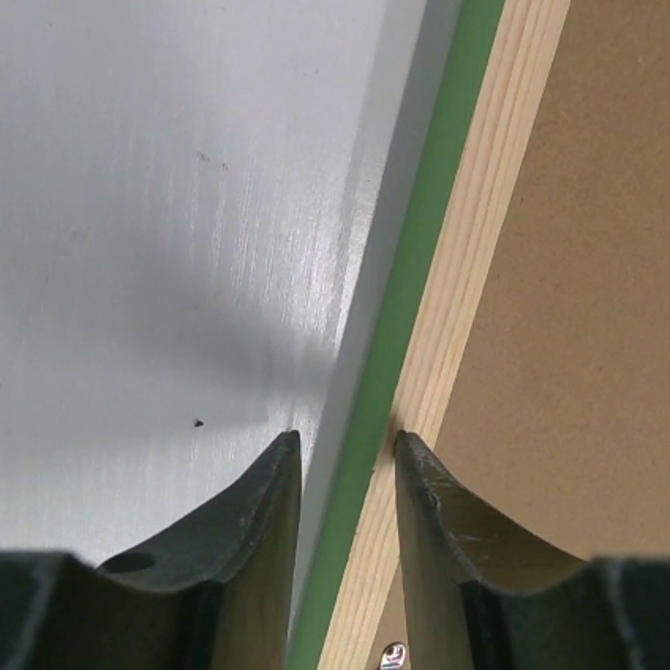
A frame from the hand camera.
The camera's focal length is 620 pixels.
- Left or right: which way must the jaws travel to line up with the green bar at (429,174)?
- That's right.
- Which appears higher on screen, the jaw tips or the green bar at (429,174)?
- The green bar at (429,174) is higher in the camera image.
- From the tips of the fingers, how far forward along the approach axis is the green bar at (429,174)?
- 4.6 centimeters or so.
